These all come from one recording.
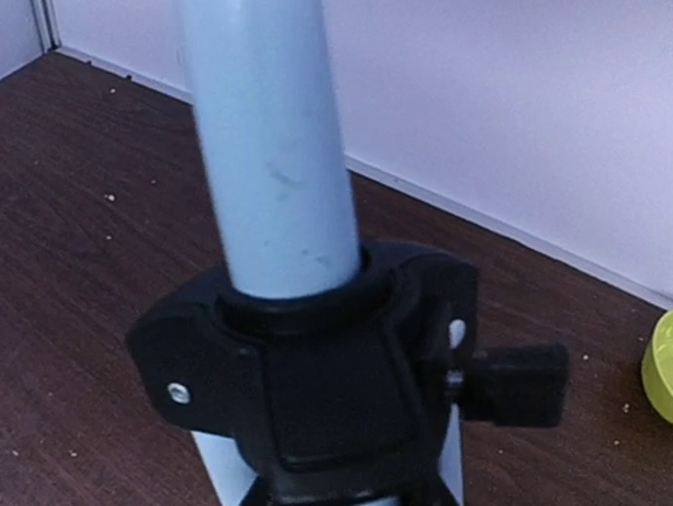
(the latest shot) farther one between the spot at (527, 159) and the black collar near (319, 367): the spot at (527, 159)
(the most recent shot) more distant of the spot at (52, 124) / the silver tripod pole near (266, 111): the spot at (52, 124)
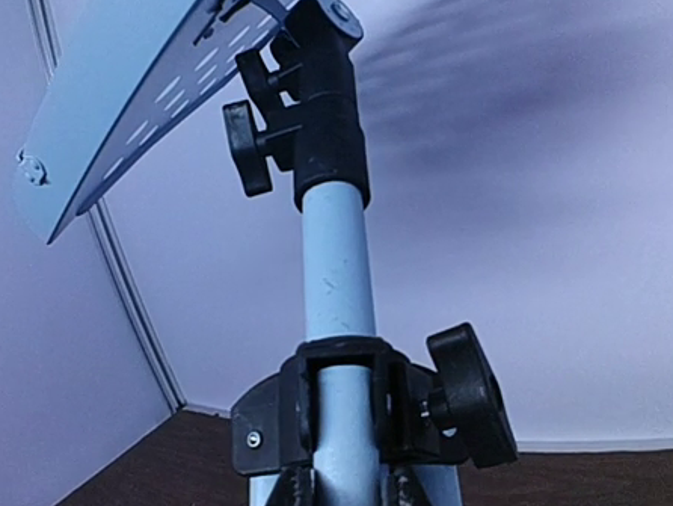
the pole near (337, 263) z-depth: 138 mm
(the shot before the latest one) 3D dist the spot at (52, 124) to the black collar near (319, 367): 635 mm
